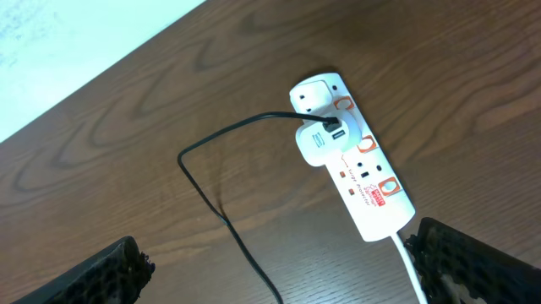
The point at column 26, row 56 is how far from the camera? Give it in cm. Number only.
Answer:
39.9
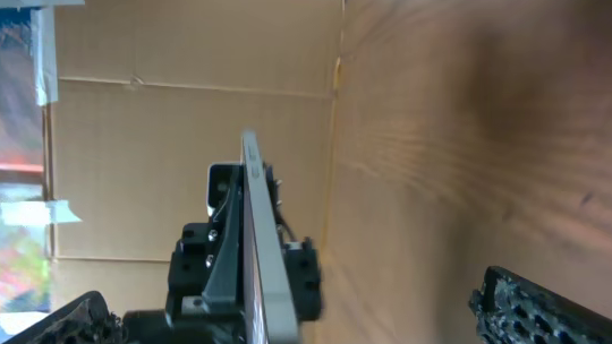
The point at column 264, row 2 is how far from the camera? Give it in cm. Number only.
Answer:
73.8
